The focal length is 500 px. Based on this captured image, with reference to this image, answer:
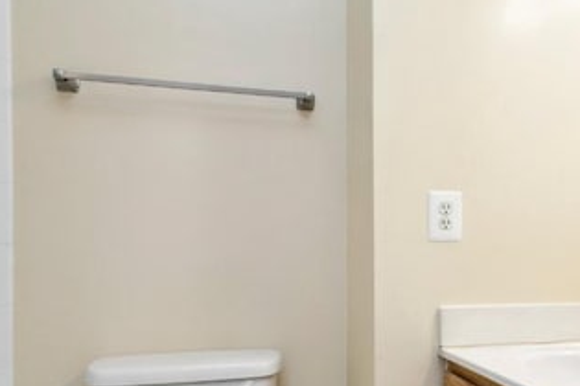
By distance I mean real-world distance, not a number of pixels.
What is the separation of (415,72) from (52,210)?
3.30 ft

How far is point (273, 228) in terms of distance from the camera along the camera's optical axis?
4.91ft

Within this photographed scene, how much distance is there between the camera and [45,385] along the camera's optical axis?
139 cm

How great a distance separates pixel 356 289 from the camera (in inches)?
54.0

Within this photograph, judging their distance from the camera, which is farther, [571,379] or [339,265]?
[339,265]

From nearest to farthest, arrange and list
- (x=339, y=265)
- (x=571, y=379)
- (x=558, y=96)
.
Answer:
(x=571, y=379) → (x=558, y=96) → (x=339, y=265)

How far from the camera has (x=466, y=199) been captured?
1.21 meters

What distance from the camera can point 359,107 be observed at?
4.57 ft

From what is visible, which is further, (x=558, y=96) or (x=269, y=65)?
(x=269, y=65)

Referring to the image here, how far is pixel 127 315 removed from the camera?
4.68 ft

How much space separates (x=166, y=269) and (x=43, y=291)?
0.30 metres

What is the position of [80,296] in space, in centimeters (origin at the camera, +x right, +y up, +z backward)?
(-54, -29, -143)

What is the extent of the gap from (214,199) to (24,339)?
601mm

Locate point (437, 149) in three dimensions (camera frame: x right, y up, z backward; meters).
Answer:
(0.37, 0.11, -1.22)

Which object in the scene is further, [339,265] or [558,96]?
[339,265]

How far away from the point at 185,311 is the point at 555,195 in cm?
107

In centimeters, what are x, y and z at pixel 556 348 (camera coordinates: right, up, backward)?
(67, -39, -110)

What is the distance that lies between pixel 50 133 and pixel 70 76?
16 centimetres

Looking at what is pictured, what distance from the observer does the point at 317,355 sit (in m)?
1.45

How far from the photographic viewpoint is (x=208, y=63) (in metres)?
1.55

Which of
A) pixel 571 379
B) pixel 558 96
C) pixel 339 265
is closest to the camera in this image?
pixel 571 379

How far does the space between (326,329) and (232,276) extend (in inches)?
12.5

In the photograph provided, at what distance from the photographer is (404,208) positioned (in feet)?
3.93
